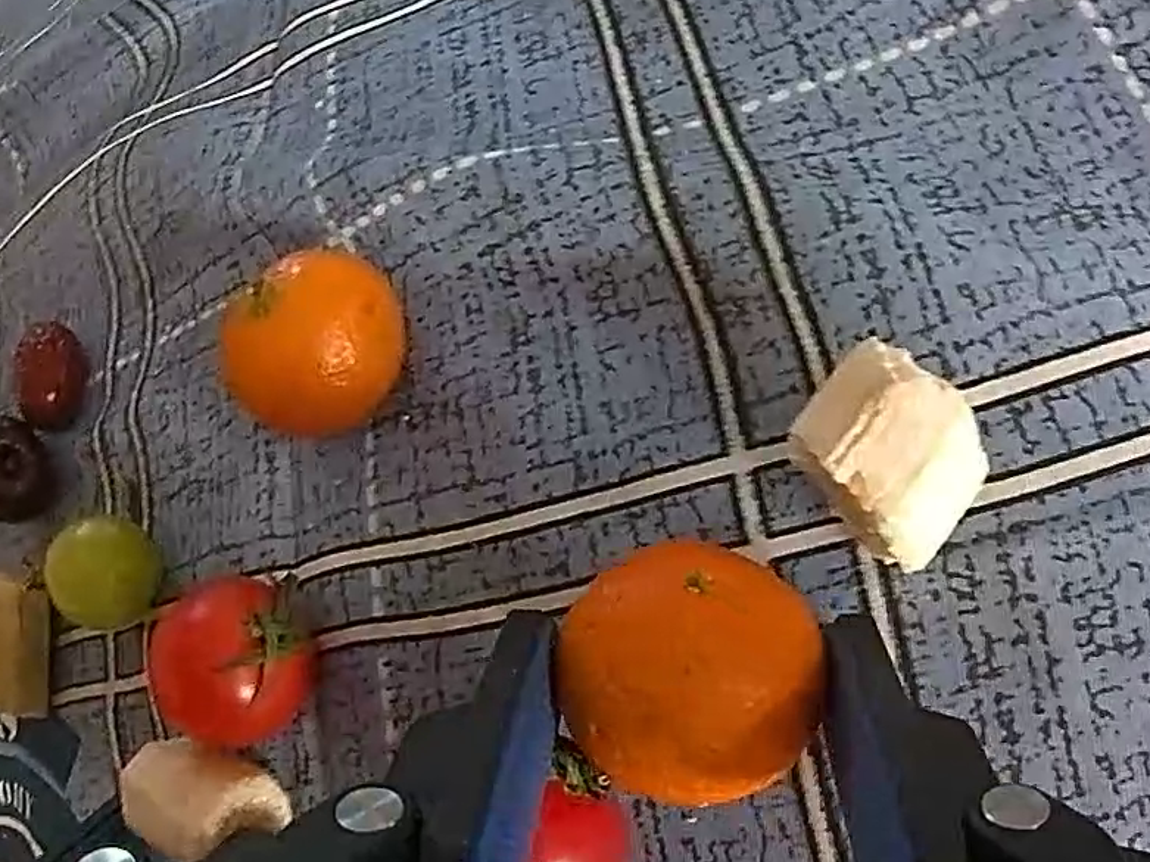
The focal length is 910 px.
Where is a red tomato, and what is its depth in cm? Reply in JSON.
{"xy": [230, 665], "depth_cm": 13.6}
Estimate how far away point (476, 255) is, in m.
0.170
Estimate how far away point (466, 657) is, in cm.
14.8
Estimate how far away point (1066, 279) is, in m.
0.133
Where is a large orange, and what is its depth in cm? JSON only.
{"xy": [688, 665], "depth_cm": 10.4}
